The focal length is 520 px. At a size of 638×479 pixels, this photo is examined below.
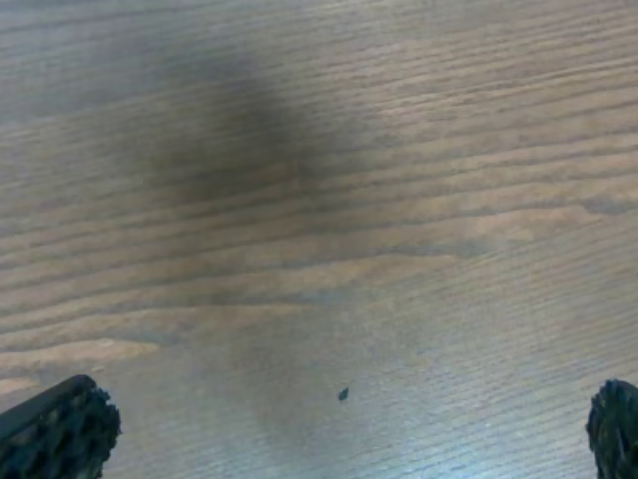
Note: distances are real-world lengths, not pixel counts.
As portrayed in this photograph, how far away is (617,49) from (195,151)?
0.856 feet

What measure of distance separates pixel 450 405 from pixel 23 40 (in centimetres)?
31.3

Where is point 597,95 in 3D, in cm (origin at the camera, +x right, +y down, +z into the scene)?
(16.6, -8.6, 29.7)

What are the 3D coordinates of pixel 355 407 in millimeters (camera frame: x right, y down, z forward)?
(19, 83, 259)

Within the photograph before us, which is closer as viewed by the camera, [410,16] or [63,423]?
[63,423]

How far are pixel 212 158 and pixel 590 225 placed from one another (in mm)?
212

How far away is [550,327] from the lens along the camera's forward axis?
26.6 cm

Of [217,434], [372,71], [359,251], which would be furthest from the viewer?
[372,71]

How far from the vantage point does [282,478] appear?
0.826 ft

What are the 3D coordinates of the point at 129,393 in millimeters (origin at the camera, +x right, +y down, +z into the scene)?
(-92, 75, 262)

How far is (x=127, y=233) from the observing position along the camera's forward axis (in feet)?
0.921

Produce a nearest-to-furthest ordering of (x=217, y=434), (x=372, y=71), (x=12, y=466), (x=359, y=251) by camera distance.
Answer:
(x=12, y=466), (x=217, y=434), (x=359, y=251), (x=372, y=71)

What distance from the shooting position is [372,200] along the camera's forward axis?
0.284m

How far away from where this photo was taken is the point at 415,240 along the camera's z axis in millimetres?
278

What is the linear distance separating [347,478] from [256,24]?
254 mm

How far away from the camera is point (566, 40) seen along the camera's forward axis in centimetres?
30.6

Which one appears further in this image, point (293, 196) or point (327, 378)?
point (293, 196)

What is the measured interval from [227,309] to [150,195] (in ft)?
0.247

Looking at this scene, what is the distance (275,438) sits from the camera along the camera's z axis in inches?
10.08

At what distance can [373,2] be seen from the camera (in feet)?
1.026

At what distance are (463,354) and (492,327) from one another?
0.069 feet

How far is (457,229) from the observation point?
0.916 feet

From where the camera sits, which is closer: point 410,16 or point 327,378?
point 327,378
